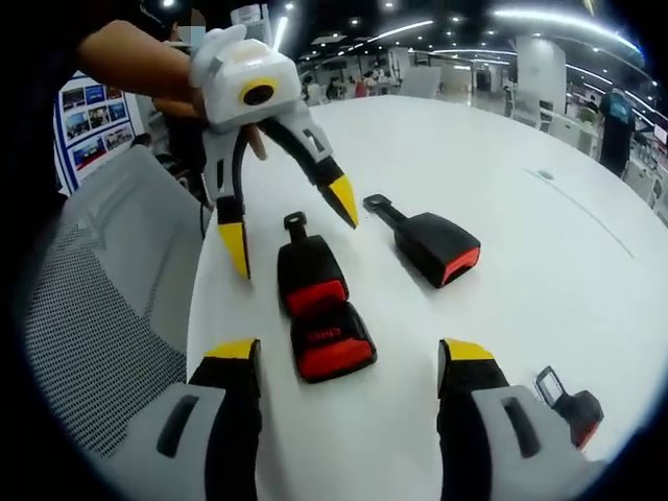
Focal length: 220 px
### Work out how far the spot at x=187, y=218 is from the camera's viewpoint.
about 11.8 inches

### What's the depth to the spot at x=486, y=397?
about 2.0 inches

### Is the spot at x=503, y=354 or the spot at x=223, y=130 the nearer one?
the spot at x=503, y=354

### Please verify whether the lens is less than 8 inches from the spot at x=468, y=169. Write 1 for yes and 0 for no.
0

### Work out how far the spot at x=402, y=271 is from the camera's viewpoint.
about 7.7 inches

